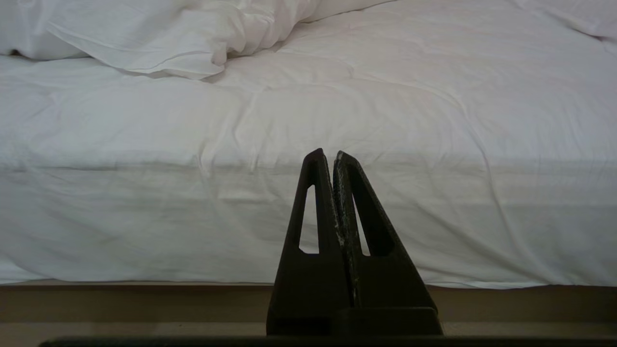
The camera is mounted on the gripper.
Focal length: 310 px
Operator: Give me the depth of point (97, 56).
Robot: about 522 millimetres
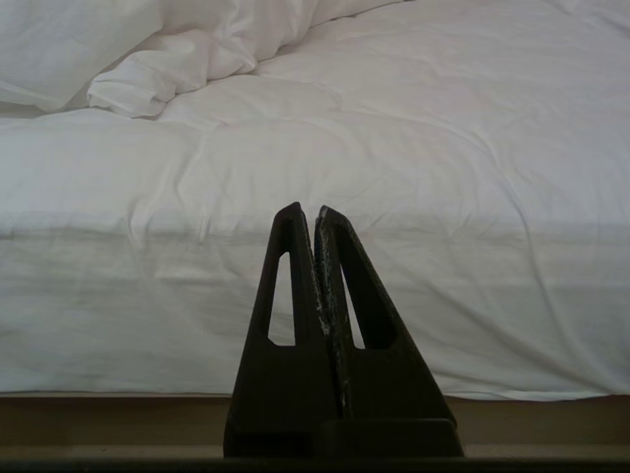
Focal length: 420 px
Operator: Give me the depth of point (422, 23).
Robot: about 869 millimetres
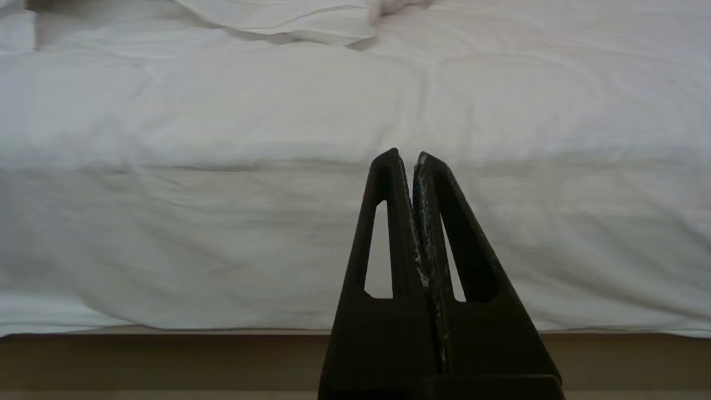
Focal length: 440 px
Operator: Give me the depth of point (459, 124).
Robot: about 406 millimetres
